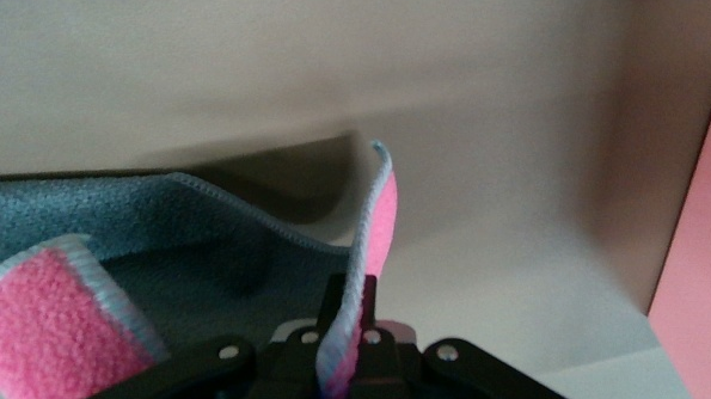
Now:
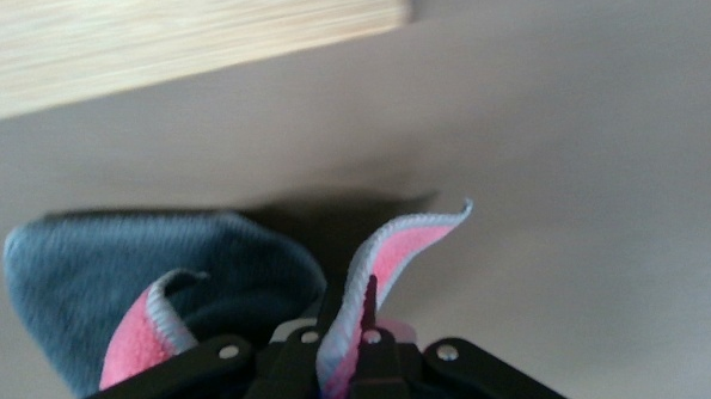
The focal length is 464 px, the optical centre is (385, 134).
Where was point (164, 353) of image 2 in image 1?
moved
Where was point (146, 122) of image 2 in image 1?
out of view
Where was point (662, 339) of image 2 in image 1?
hidden
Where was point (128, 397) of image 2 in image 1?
on the gripper
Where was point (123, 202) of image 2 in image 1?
out of view
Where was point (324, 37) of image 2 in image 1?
out of view
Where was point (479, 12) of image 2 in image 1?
out of view
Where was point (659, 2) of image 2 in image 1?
out of view
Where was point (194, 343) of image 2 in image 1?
on the gripper
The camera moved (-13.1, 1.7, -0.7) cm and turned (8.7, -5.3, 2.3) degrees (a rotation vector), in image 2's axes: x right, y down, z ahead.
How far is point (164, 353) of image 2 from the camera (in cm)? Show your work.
Match in image 1: it moved, so can't triangulate
Estimated depth ≈ 13.4 cm
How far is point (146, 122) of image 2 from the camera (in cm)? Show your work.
Match in image 1: out of view, so can't triangulate
Estimated depth ≈ 16.7 cm
